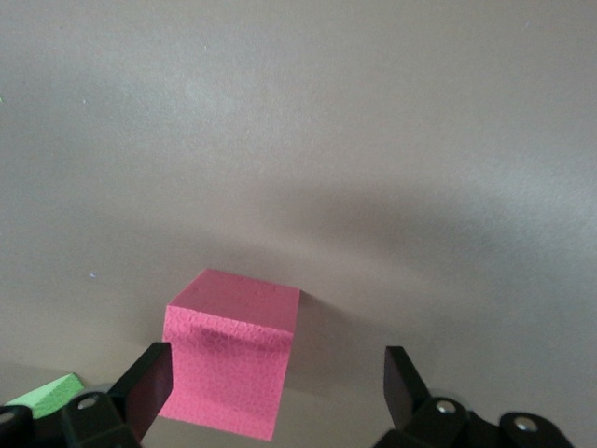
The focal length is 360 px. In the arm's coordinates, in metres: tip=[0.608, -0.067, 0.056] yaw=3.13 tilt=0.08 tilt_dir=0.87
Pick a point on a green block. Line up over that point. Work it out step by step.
Green block: pixel (44, 400)
Going straight down, the gripper lands at: (279, 360)
Gap right in the image ≈ -0.149 m
Gap up in the image ≈ -0.048 m
Image right, in the arm's axes = (cos(yaw), sin(yaw)) = (cos(3.13), sin(3.13)) = (-1.000, 0.012)
Image up, in the arm's axes = (-sin(yaw), cos(yaw)) = (-0.012, -1.000)
Move = gap right × image right + gap up × image up = -0.149 × (-1.000, 0.012) + (-0.048) × (-0.012, -1.000) = (0.150, 0.046) m
Target = tip + move = (0.608, -0.067) + (0.150, 0.046) = (0.758, -0.021) m
Distance to move = √(0.150² + 0.046²) = 0.157 m
Lined up before moving (within 0.02 m)? 0.157 ≥ 0.02, so no
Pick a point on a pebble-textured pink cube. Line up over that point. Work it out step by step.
Pebble-textured pink cube: pixel (229, 326)
Going straight down, the gripper lands at: (279, 360)
Gap right in the image ≈ -0.023 m
Gap up in the image ≈ 0.017 m
Image right, in the arm's axes = (cos(yaw), sin(yaw)) = (cos(3.13), sin(3.13)) = (-1.000, 0.012)
Image up, in the arm's axes = (-sin(yaw), cos(yaw)) = (-0.012, -1.000)
Move = gap right × image right + gap up × image up = -0.023 × (-1.000, 0.012) + 0.017 × (-0.012, -1.000) = (0.023, -0.017) m
Target = tip + move = (0.608, -0.067) + (0.023, -0.017) = (0.631, -0.084) m
Distance to move = √(0.023² + (-0.017)²) = 0.029 m
Lined up before moving (within 0.02 m)? 0.029 ≥ 0.02, so no
